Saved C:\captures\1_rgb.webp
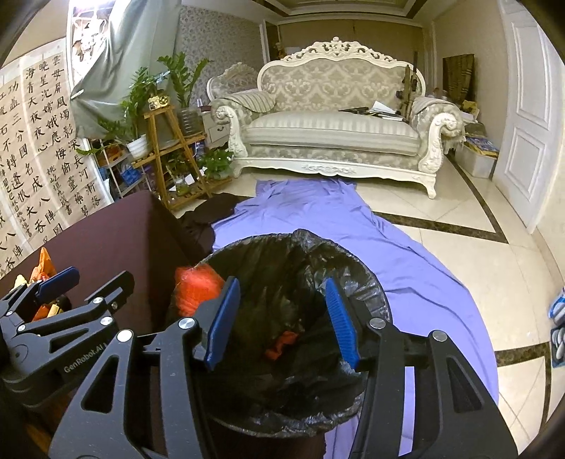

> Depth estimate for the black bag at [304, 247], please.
31 cm or so.
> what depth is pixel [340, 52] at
Approximately 151 cm.
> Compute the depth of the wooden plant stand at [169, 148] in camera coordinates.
The camera is 121 cm from the wooden plant stand at [169, 148].
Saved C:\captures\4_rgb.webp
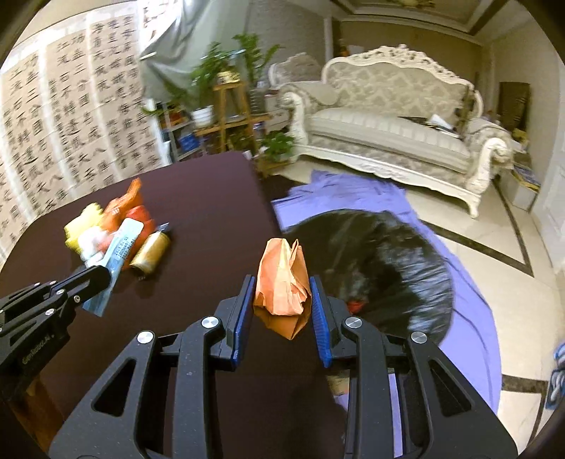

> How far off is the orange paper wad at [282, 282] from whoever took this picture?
It's roughly 11 cm from the lens.
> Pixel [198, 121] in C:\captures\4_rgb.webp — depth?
Pixel [198, 121] in C:\captures\4_rgb.webp sits about 124 cm away.
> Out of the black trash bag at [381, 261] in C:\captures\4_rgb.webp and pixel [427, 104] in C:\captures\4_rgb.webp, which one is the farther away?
Pixel [427, 104] in C:\captures\4_rgb.webp.
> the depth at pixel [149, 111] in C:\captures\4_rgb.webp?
Its depth is about 95 cm.
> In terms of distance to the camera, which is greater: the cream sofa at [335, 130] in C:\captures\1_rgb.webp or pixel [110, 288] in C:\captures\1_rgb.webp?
The cream sofa at [335, 130] in C:\captures\1_rgb.webp lies farther out.
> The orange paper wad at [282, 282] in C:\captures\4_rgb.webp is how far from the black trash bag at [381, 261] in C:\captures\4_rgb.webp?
They're about 30 cm apart.
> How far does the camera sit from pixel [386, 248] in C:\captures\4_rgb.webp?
Roughly 35 cm from the viewpoint.
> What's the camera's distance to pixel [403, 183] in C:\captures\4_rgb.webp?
Around 146 cm.
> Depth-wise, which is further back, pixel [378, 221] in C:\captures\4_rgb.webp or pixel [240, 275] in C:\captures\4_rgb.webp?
Pixel [378, 221] in C:\captures\4_rgb.webp is further.
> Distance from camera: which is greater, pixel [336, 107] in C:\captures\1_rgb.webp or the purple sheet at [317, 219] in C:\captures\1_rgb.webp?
Pixel [336, 107] in C:\captures\1_rgb.webp lies farther out.
